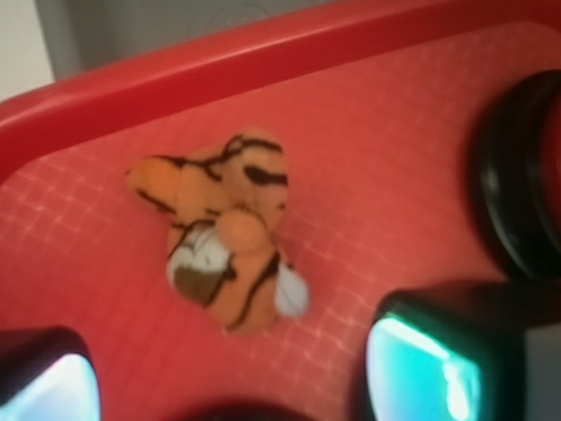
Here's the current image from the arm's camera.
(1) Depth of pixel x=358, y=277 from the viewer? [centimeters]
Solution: 12.9 centimeters.
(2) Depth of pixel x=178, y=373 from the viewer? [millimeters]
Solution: 118 millimeters.
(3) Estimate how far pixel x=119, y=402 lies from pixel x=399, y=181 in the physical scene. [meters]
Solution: 0.121 meters.
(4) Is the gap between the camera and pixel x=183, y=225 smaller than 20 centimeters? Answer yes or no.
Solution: Yes.
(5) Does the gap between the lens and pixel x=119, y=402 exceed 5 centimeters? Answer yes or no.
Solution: Yes.
